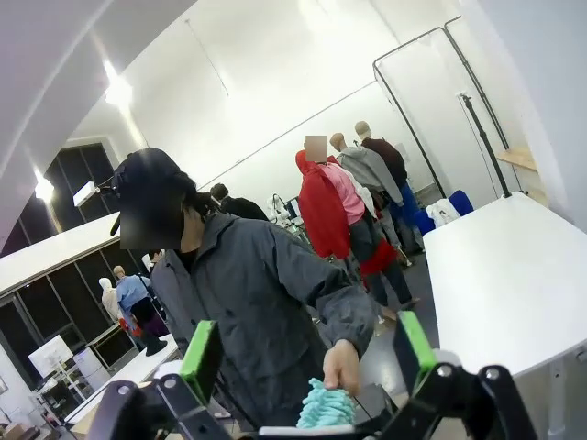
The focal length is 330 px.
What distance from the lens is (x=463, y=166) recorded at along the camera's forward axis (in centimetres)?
313.8

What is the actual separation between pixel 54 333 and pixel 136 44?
16.613 feet

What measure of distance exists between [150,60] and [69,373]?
5.098 meters

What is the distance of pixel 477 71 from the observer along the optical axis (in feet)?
8.879

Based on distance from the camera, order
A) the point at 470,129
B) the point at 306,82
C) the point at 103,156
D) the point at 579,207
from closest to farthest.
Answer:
the point at 579,207 → the point at 470,129 → the point at 306,82 → the point at 103,156

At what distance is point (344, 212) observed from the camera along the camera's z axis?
93.33 inches

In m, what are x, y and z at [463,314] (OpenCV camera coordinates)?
(0.494, 0.247, 0.853)

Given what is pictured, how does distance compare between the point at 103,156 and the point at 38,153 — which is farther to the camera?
the point at 103,156

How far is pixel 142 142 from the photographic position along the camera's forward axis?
5.005 metres

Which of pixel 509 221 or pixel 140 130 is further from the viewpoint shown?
pixel 140 130

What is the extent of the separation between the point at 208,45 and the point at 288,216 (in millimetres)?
2866

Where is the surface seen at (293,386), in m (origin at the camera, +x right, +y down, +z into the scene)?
(0.001, 0.392, 0.766)

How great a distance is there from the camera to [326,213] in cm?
234.8

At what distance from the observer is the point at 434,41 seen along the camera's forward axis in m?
2.808

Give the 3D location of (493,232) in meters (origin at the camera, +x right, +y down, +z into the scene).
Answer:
(0.828, 0.010, 1.195)

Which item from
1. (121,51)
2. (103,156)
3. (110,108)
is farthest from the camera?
(103,156)

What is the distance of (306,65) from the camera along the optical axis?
13.495 ft

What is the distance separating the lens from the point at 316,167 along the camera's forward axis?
2445 millimetres

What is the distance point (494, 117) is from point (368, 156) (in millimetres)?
1450

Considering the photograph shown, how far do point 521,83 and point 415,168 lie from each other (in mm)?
3349

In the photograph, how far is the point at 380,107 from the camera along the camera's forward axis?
13.440 ft

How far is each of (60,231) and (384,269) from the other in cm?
533.7
